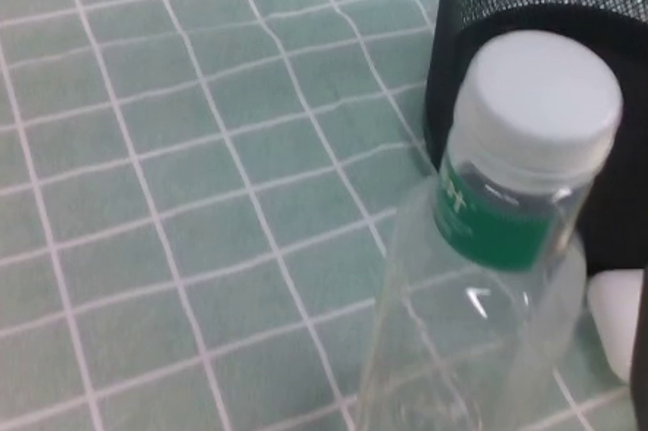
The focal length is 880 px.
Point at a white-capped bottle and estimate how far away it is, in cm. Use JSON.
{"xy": [479, 304], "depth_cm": 26.5}
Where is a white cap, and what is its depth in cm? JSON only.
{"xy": [537, 107], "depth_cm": 22.2}
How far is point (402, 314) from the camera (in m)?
0.280
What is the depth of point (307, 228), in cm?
42.9
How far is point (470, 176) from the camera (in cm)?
23.7
